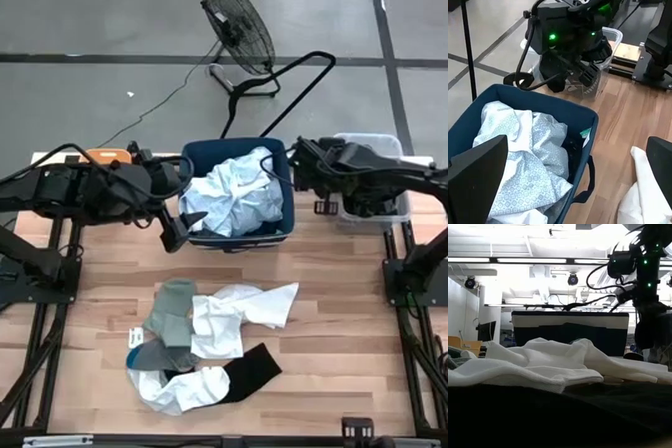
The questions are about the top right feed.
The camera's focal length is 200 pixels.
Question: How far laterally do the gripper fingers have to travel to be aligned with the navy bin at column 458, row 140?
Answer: 23.3cm left

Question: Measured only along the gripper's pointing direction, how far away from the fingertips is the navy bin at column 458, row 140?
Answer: about 29.9cm

